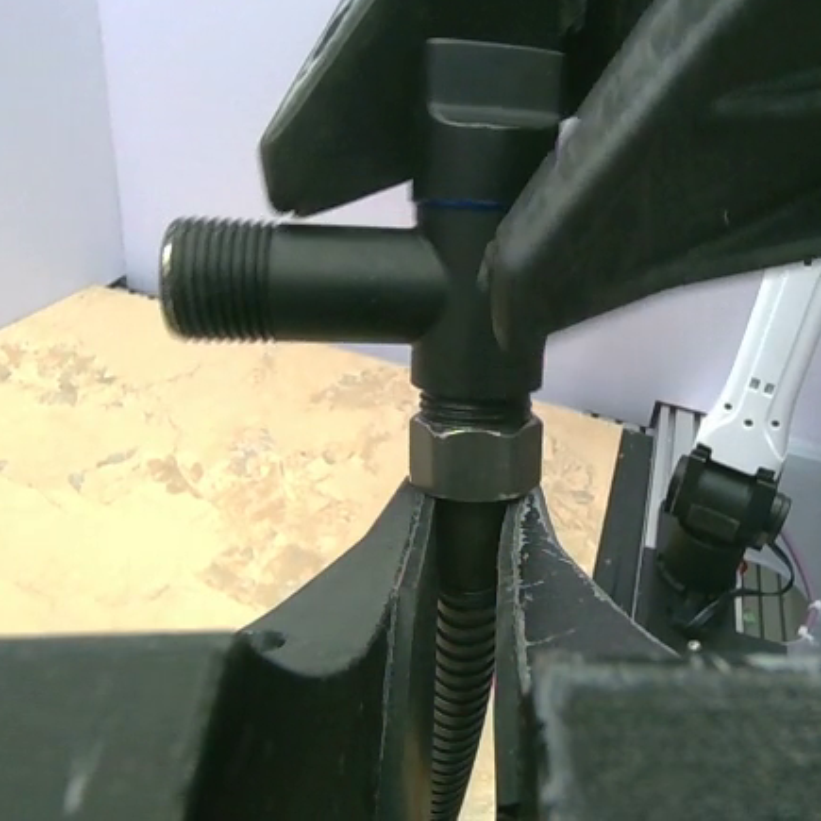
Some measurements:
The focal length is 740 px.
From the end effector fingertips to the threaded outlet at pixel 214,259 it is 7 cm.
